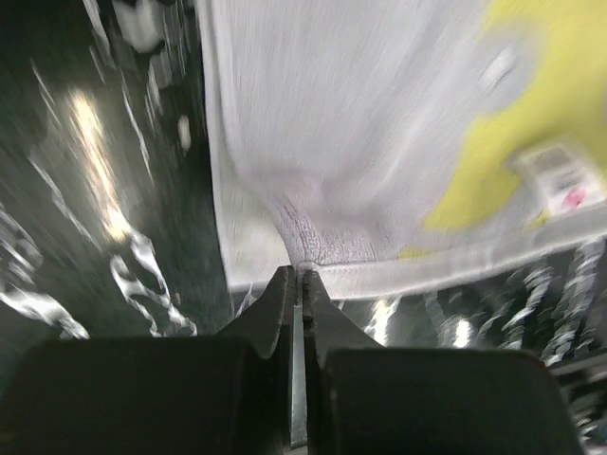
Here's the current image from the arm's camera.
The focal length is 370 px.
Camera distance of the spot at pixel (35, 114) (m)? 0.160
Is the spot at pixel (575, 412) farther from the camera than the spot at pixel (510, 126)? Return a boolean. True
Report the depth value at the spot at pixel (320, 302). Use m. 0.102
Depth to the spot at pixel (541, 103), please. Use m. 0.218
What distance is there between the spot at pixel (38, 323) and the spot at pixel (541, 103) (m)? 0.314
Can you estimate how far the spot at pixel (510, 126) is from the spot at pixel (238, 196) (m)? 0.168
Check whether the distance from the camera to the spot at pixel (238, 196) is below 0.083 metres. Return a boolean. False
